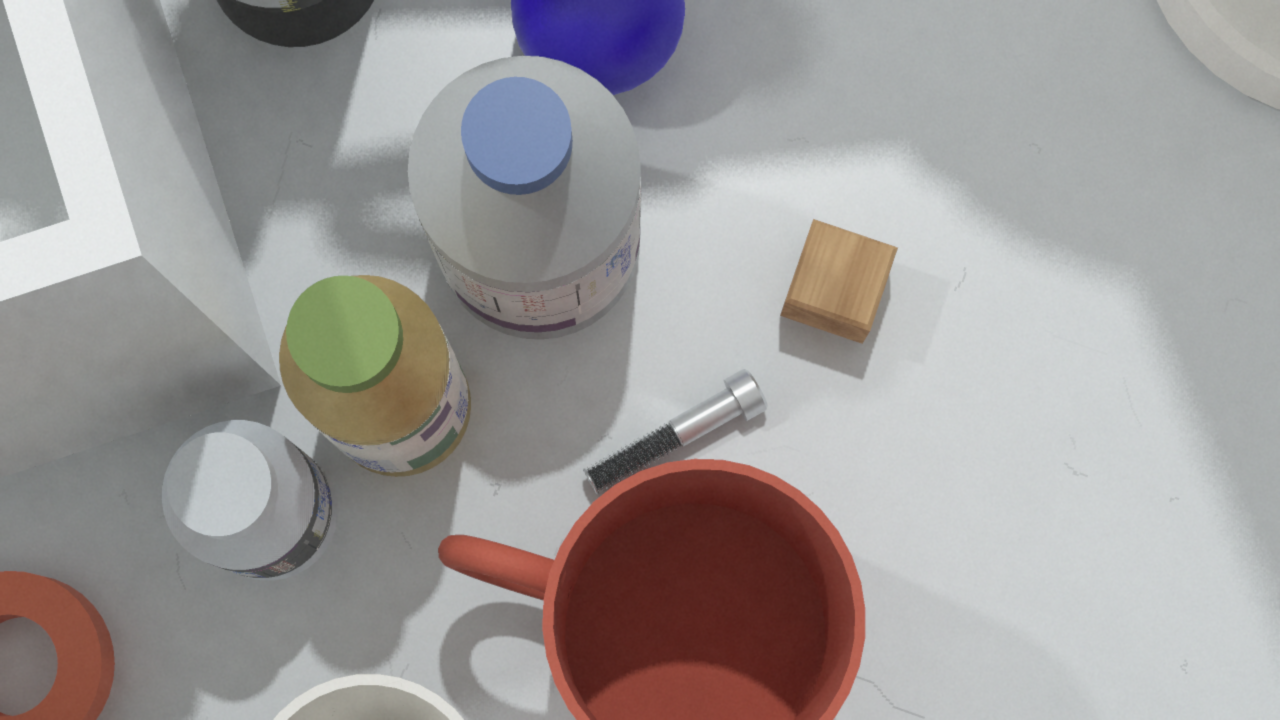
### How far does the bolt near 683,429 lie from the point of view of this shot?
76 centimeters.

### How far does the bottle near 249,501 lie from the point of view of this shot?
67 centimeters.

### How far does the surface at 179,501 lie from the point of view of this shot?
67 centimeters.

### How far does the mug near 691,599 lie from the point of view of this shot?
76 centimeters.

